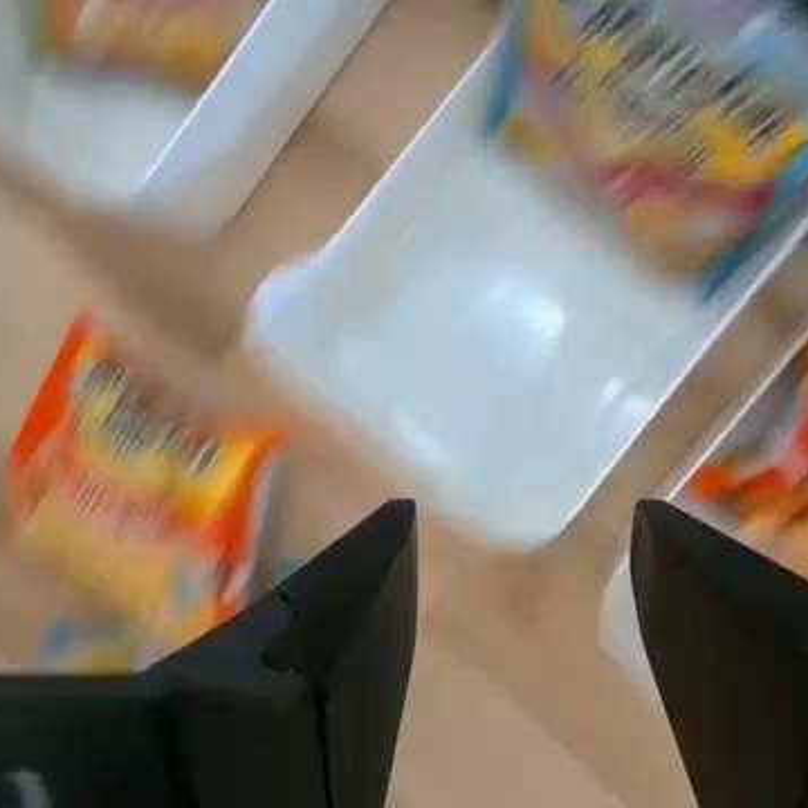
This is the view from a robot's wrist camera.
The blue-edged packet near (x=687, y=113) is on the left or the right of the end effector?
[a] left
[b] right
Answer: [b]
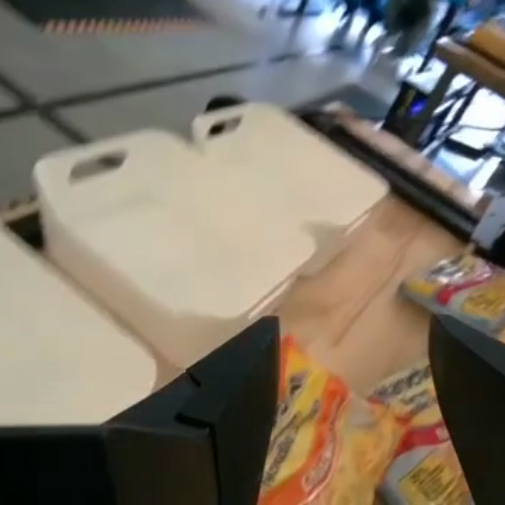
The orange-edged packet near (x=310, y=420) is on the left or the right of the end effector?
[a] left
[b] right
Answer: [a]
